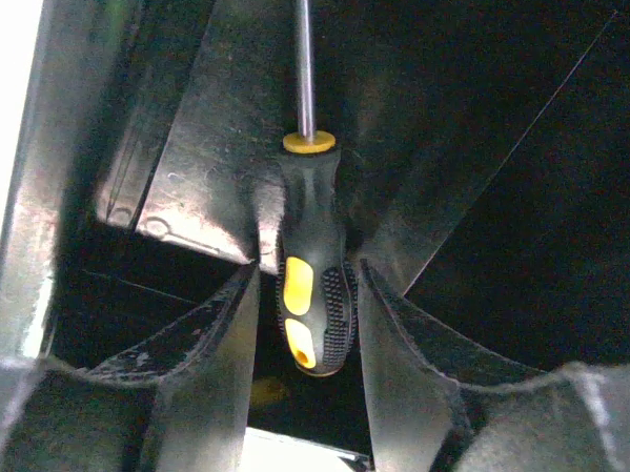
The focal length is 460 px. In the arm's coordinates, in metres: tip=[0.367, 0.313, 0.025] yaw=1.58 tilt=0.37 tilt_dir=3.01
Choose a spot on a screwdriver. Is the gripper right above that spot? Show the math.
Screwdriver: at (317, 278)
Going straight down, the gripper lands at: (308, 271)
Offset right in the picture ~ 0.002 m
Offset up in the picture ~ 0.007 m
Picture right, in the arm's axes = (cos(yaw), sin(yaw)) = (cos(1.58), sin(1.58)) = (-0.009, 1.000)
Picture up, in the arm's axes = (-sin(yaw), cos(yaw)) = (-1.000, -0.009)
Move = offset right * picture right + offset up * picture up = 0.002 * (-0.009, 1.000) + 0.007 * (-1.000, -0.009) = (-0.007, 0.002) m
New position = tip + move = (0.367, 0.313) + (-0.007, 0.002) = (0.360, 0.315) m
Distance to move = sqrt((-0.007)**2 + 0.002**2) = 0.007 m
Lined up (within 0.02 m)? 0.007 < 0.02, so yes
